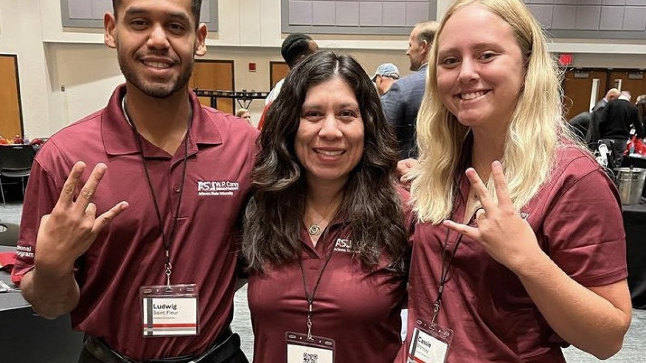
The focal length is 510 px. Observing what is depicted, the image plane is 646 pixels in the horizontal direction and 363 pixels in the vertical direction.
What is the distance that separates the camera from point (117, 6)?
142 centimetres

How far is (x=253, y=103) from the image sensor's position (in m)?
11.2

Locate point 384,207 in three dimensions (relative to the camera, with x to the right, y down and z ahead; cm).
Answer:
(19, 8, 156)

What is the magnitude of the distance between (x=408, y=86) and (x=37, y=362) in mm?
2430

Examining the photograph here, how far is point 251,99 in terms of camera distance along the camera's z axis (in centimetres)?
1084

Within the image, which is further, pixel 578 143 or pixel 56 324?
pixel 56 324

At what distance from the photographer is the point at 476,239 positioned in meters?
1.13

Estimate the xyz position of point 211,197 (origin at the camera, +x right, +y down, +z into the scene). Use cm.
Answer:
(-32, 5, 150)

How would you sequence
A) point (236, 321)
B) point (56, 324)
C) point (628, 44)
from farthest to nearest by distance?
point (628, 44)
point (236, 321)
point (56, 324)

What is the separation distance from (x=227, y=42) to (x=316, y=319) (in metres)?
9.80

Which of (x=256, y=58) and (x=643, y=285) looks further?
(x=256, y=58)

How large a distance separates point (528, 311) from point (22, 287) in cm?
133

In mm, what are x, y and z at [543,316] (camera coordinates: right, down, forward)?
(512, 314, 1190)

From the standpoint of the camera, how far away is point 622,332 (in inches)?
45.0

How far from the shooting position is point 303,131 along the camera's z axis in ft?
5.09

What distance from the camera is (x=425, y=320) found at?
1.36 metres

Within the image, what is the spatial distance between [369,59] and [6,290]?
9295 mm

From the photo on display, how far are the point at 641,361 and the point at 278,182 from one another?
2971 mm

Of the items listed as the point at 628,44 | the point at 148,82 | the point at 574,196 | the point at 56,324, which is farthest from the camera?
the point at 628,44

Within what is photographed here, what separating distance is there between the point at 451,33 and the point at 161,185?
88 centimetres

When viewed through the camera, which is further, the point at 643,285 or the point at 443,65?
the point at 643,285

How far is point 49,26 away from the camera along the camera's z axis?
10312mm

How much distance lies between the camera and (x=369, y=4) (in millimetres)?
10406
